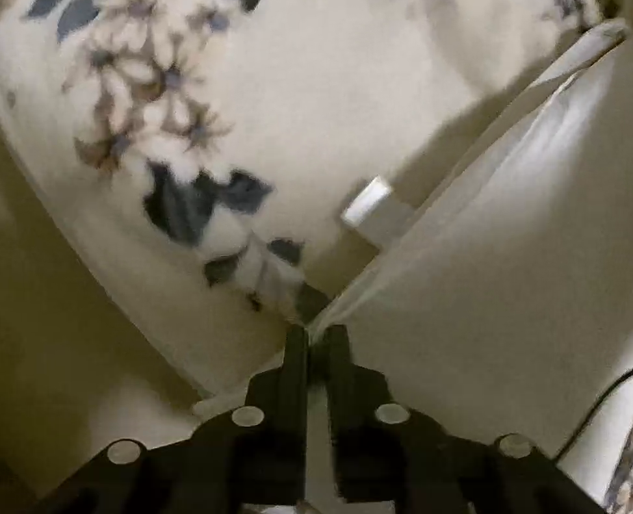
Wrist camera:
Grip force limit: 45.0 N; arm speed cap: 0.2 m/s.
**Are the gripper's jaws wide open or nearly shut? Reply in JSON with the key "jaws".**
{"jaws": "nearly shut"}

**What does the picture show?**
A dark two-fingered gripper is over pale fabric, part of it printed with flowers and dark leaves, with a small whitish block-like object lying on it.

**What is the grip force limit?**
45.0 N

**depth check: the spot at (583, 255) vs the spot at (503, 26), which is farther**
spot at (503, 26)

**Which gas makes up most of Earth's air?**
Nitrogen

